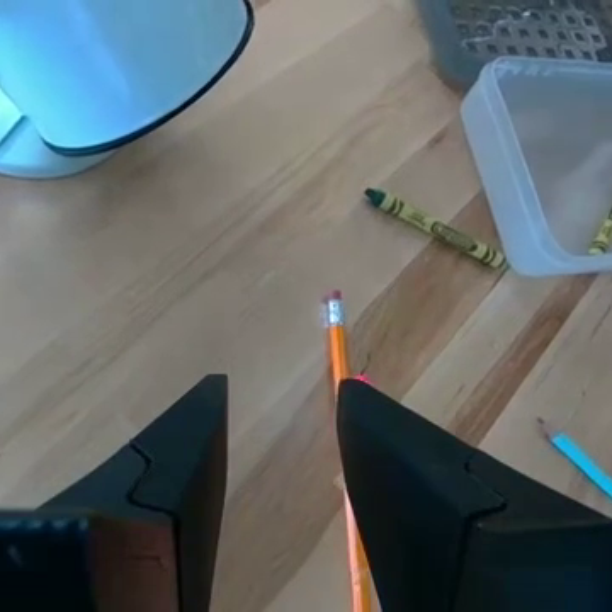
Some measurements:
Is the light blue pencil near (561, 441) still farther away than 30 centimeters along the line the tool tip is pointing?
no

Is the orange pencil near (334, 303) still farther away than 25 centimeters along the line the tool tip is pointing?
no

Is the yellow-green crayon near (386, 203) still farther away than 14 centimeters along the line the tool tip is pointing?
yes

Is the gripper currently to the right of the light blue pencil near (561, 441), so that it must move left?
no

Identify whether the yellow-green crayon near (386, 203) is left or right of the gripper in the image.
right

